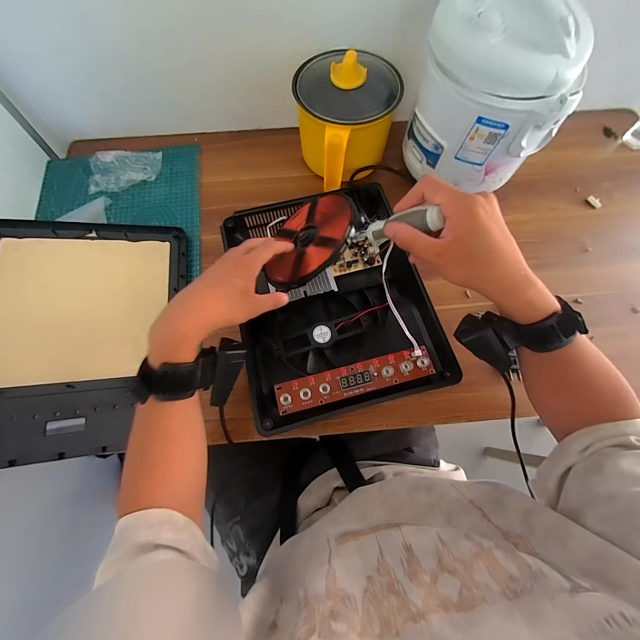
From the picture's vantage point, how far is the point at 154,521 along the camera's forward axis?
0.821ft

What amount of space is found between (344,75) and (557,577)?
619mm

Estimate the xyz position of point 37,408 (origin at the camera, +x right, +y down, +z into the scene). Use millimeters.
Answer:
(-367, 116, 360)

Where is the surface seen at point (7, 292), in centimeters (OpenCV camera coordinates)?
(-44.2, -3.9, 39.3)

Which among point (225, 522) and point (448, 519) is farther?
point (225, 522)

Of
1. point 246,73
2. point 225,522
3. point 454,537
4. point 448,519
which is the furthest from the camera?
point 246,73

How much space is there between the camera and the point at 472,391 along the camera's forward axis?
15.98 inches

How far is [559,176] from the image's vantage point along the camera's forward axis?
564mm

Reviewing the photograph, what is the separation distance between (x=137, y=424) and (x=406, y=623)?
27.4 centimetres

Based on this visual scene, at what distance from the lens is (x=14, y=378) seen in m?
0.36

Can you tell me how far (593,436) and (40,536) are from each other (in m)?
0.80

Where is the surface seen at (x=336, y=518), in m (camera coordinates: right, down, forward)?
(0.022, 0.267, 0.374)

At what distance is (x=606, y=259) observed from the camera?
48.3 cm

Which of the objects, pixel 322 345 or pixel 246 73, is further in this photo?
pixel 246 73

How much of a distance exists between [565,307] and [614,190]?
49.8cm

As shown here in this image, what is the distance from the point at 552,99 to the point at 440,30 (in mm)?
167

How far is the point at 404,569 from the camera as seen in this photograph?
24.6cm

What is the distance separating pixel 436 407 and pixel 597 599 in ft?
0.74

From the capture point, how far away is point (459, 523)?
0.31 metres

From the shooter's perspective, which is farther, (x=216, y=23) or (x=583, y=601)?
(x=216, y=23)

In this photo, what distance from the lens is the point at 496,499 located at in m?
0.32

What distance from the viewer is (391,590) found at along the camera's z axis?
231mm

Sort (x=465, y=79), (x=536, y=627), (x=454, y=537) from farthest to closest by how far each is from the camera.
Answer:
(x=465, y=79)
(x=454, y=537)
(x=536, y=627)
